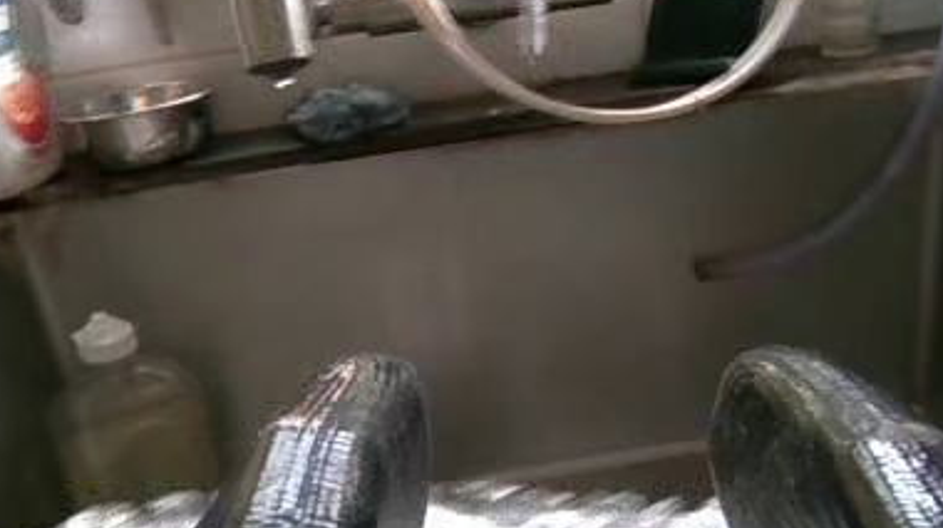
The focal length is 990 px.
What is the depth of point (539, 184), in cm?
55.5
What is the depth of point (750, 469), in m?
0.095
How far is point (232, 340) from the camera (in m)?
0.572
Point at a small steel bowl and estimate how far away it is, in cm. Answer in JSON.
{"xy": [152, 125], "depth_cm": 52.6}
